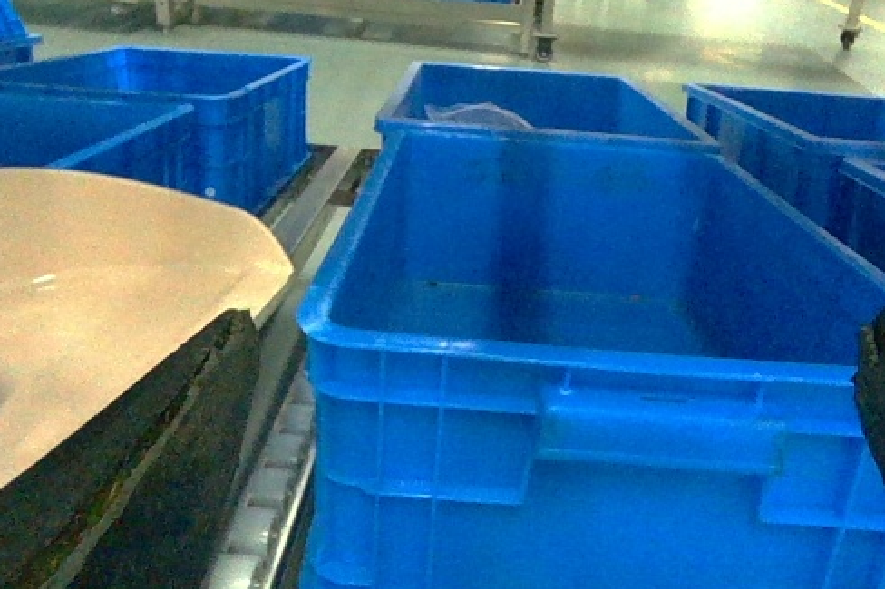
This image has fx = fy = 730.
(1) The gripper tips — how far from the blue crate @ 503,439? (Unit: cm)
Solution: 24.0 cm
